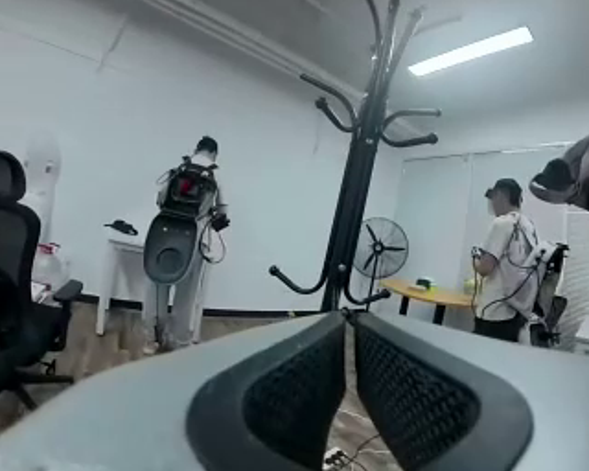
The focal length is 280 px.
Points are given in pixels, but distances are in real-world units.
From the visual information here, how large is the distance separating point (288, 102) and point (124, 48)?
191.3cm

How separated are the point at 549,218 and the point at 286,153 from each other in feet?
9.893

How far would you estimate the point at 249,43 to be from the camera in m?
2.442

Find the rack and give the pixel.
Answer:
[365,173]

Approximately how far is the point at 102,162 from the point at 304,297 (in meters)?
2.676

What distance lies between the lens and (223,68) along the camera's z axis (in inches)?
108.37

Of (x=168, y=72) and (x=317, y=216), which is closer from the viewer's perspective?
(x=168, y=72)

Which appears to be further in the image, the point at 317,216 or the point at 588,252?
the point at 317,216

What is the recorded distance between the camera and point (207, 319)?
2.971 metres

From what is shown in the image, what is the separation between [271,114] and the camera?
3093 mm

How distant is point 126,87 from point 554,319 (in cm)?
449.5

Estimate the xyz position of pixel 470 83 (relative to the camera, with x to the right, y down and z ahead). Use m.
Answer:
(2.254, -1.936, 2.782)

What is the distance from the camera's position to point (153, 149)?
2.609m

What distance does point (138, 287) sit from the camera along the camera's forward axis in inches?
106.66

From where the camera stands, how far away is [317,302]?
3.669 metres

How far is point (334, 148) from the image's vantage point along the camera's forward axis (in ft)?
11.571

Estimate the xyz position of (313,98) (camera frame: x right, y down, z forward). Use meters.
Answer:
(0.206, -1.759, 3.299)
